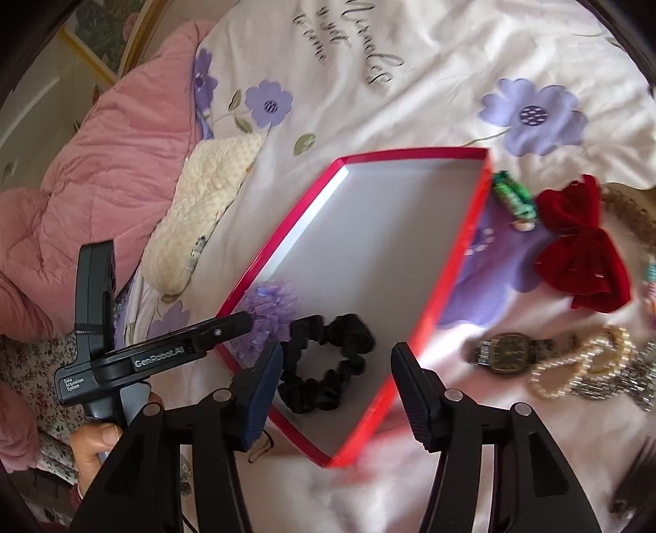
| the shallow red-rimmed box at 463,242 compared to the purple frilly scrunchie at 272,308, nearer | The shallow red-rimmed box. |
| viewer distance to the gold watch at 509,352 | 5.4 in. |
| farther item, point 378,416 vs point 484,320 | Point 484,320. |
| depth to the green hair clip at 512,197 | 6.6 in. |
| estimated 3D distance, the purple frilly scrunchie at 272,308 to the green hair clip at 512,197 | 9.1 in. |
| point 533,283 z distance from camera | 5.6 in. |
